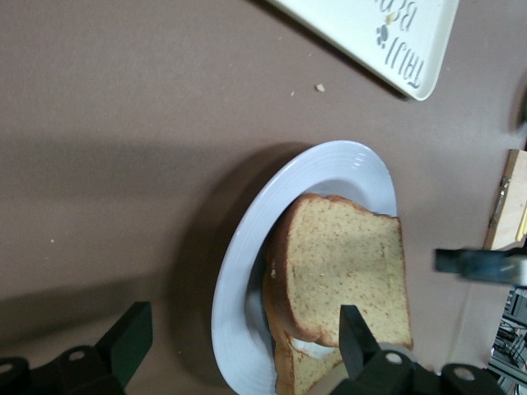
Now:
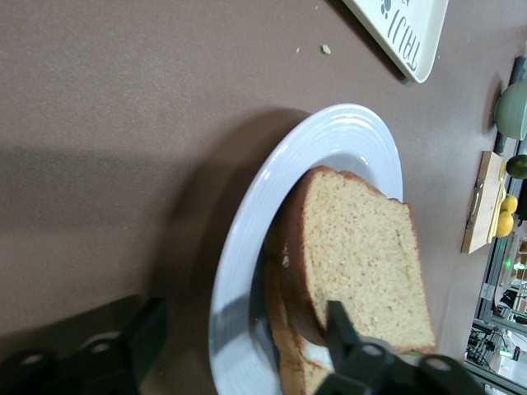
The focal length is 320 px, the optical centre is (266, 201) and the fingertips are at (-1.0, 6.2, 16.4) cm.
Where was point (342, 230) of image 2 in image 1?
[324, 247]
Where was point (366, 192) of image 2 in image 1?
[351, 211]
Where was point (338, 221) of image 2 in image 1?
[320, 240]
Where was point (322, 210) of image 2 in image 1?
[306, 231]
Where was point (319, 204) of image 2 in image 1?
[303, 227]
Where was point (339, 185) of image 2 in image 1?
[325, 208]
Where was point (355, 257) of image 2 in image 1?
[334, 269]
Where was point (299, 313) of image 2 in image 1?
[282, 314]
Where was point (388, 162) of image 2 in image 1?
[378, 181]
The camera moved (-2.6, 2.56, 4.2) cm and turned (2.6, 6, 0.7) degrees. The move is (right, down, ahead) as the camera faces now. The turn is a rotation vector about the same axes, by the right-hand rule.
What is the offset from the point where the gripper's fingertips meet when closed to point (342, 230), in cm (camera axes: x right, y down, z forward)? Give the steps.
In image 1: (324, 247)
Lens distortion: small
Corrected for the turn = (324, 247) rotated by (-2.6, -6, -0.7) degrees = (291, 261)
Shift in x = 291 - 342 = -51 px
Pixels from centre = 291 - 266 = 25 px
Depth = (focal length * move right - pixels from centre * move ahead) / shift = (320 * (-2.6) - 25 * 4.2) / (-51) = (-832 - 105) / (-51) = -937 / (-51) = 18.4 cm
Right of the camera = (x - centre x) * depth / focal length = (342 - 266) * 18.4 / 320 = 4.4 cm
Down from the camera = (y - centre y) * depth / focal length = (230 - 201) * 18.4 / 320 = 1.7 cm
Offset = (right, down, depth) - fingertips = (4.4, 1.7, 18.4) - (-1.0, 6.2, 16.4) = (5.4, -4.5, 2.0) cm
Would the fingertips close on that exact spot? no
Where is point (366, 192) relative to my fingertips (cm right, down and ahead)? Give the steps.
In image 1: (351, 211)
Lens distortion: small
Corrected for the turn = (351, 211) rotated by (-2.6, -6, -0.7) degrees = (316, 224)
Shift in x = 316 - 366 = -50 px
Pixels from centre = 316 - 266 = 50 px
Depth = (focal length * move right - pixels from centre * move ahead) / shift = (320 * (-2.6) - 50 * 4.2) / (-50) = (-832 - 210) / (-50) = -1042 / (-50) = 20.8 cm
Right of the camera = (x - centre x) * depth / focal length = (366 - 266) * 20.8 / 320 = 6.5 cm
Down from the camera = (y - centre y) * depth / focal length = (192 - 201) * 20.8 / 320 = -0.6 cm
Offset = (right, down, depth) - fingertips = (6.5, -0.6, 20.8) - (-1.0, 6.2, 16.4) = (7.5, -6.8, 4.4) cm
Would the fingertips close on that exact spot? no
